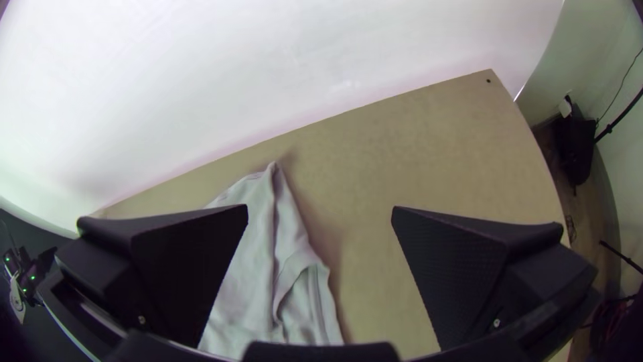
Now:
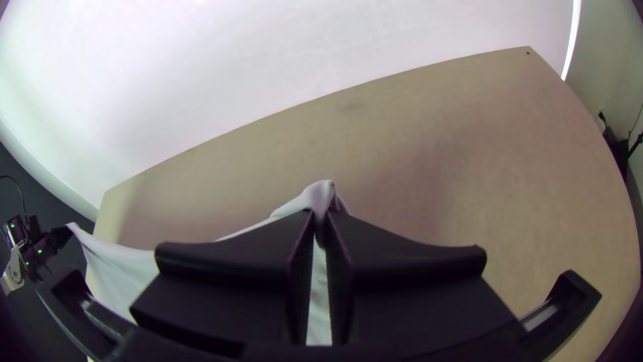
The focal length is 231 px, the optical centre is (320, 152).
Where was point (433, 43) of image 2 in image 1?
[379, 75]
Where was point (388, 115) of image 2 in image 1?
[326, 173]
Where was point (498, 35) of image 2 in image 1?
[457, 55]
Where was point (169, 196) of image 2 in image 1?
hidden
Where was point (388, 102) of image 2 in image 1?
[326, 156]
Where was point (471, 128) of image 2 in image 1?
[406, 190]
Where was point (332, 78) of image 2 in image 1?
[271, 120]
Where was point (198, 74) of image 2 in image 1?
[141, 132]
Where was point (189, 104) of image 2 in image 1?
[140, 154]
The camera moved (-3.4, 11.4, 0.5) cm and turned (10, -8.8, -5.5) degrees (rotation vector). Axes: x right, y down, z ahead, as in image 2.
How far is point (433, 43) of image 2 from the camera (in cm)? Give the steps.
Match in image 1: (379, 75)
Lens distortion: too large to triangulate
Estimated depth ≈ 27.4 cm
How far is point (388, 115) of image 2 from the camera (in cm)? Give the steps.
Match in image 1: (326, 173)
Lens distortion: small
Without the rotation = (326, 173) rotated by (-10, 8.8, 5.5) degrees = (359, 218)
Parallax in y = 218 - 115 = 103 px
Pixels from centre = 218 - 152 = 66 px
Depth = (focal length × move down - pixels from centre × move ahead) / parallax = (231 × 11.4 - 66 × 0.5) / 103 = (2633.4 - 33) / 103 = 2600.4 / 103 = 25.2 cm
